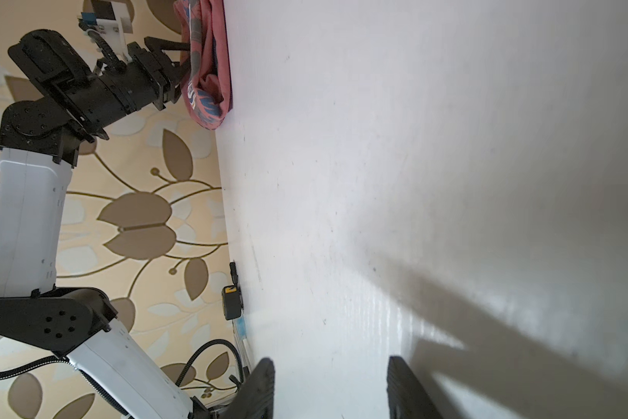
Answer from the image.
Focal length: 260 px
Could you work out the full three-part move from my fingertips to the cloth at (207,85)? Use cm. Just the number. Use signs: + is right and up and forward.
[-15, +9, +31]
